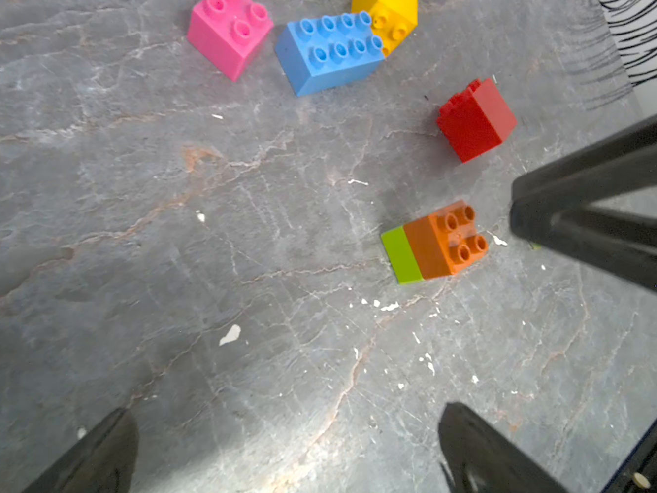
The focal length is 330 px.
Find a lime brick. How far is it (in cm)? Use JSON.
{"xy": [395, 238], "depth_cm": 19.7}
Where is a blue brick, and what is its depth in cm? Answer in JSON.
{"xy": [329, 51], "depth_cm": 19.5}
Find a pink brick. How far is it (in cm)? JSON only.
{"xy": [231, 24], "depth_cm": 16.8}
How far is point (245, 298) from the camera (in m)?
0.161
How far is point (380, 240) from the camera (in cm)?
20.6
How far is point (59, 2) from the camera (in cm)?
15.2
